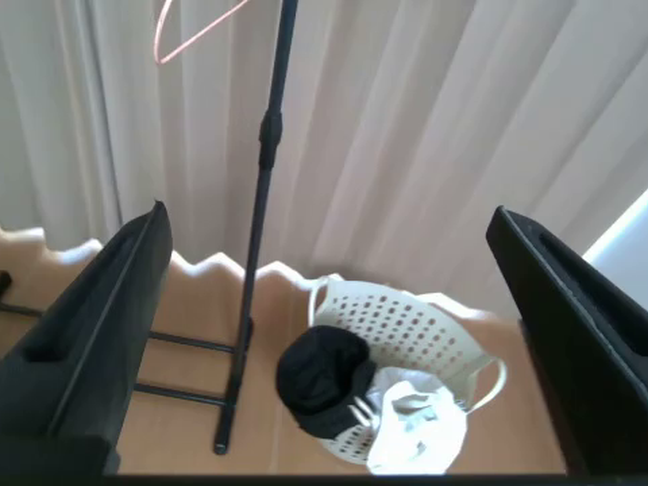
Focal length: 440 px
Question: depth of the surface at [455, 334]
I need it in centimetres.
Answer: 113.3 centimetres

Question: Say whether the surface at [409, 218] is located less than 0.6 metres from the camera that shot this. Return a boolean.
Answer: False

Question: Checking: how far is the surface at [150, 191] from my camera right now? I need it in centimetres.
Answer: 125.9 centimetres

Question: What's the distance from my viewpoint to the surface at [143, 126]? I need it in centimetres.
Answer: 110.6 centimetres

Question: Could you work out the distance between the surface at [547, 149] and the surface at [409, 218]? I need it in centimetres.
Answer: 38.8 centimetres

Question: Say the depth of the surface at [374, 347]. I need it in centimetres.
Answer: 131.4 centimetres

